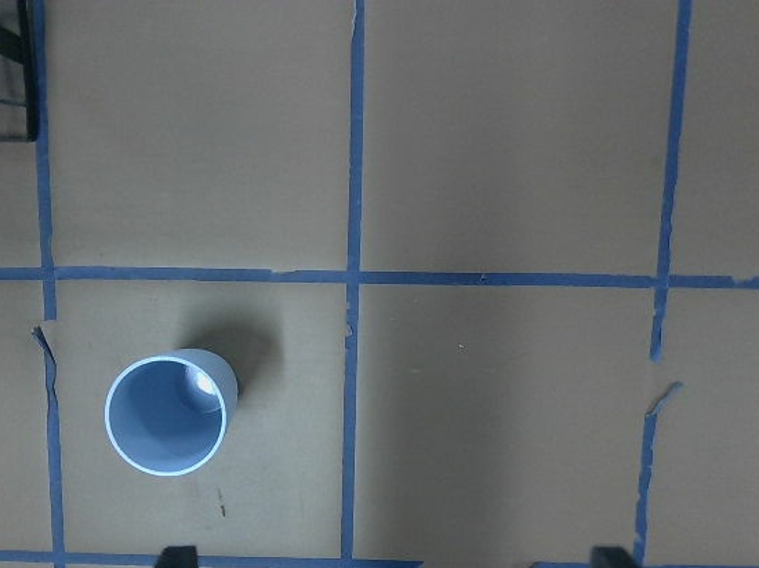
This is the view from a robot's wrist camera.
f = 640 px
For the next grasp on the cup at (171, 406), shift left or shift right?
left
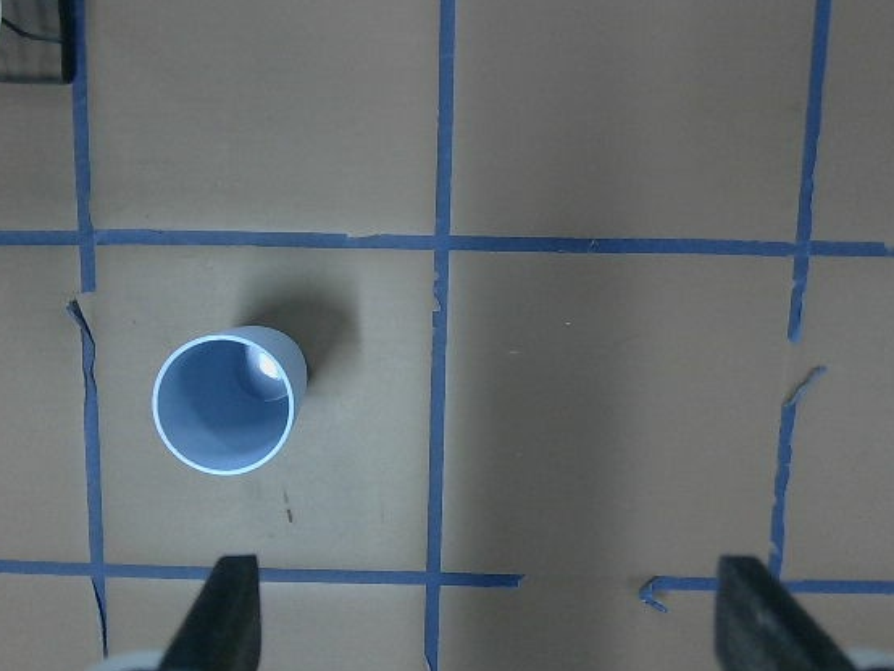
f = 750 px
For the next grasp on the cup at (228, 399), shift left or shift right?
left
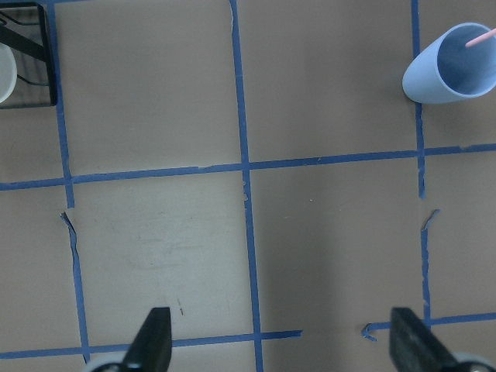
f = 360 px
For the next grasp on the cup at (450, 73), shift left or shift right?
right
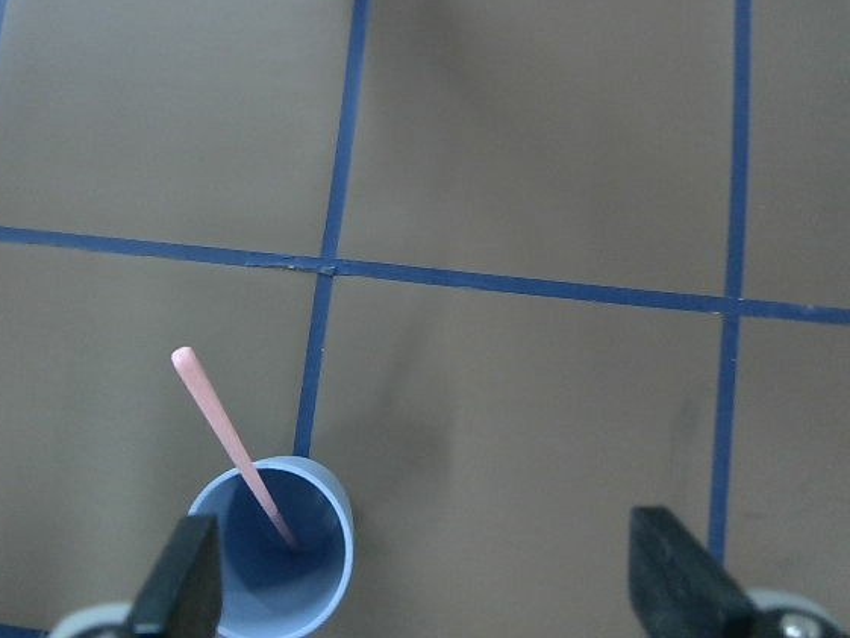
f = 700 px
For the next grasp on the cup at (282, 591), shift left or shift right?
left
